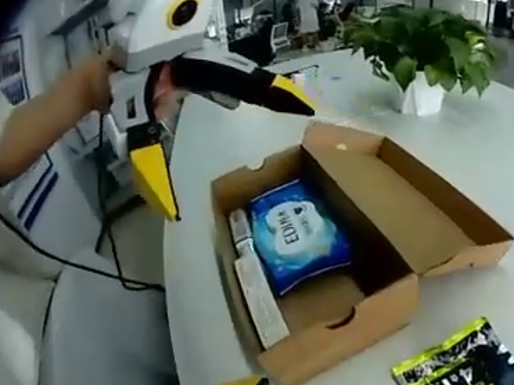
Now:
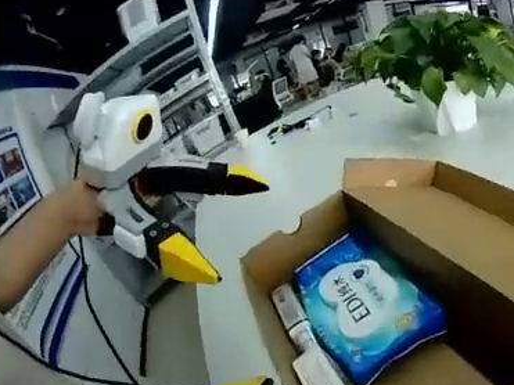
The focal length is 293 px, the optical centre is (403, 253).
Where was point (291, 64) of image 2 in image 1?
[296, 11]
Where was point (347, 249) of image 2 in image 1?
[294, 191]
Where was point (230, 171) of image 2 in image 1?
moved
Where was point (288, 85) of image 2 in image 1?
[288, 31]
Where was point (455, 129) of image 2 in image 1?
[417, 113]
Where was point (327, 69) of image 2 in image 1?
[330, 24]
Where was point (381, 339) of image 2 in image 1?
[301, 259]
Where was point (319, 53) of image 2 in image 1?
[327, 6]
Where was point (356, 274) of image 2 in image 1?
[296, 210]
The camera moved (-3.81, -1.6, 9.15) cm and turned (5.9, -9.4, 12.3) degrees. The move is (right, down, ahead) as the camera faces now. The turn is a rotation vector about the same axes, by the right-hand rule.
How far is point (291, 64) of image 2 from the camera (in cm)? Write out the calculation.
In image 1: (296, 11)
Lens distortion: too large to triangulate
Depth by eye ≈ 455.8 cm
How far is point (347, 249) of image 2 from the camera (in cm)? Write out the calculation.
In image 1: (294, 191)
Lens distortion: too large to triangulate
Depth by eye ≈ 35.4 cm
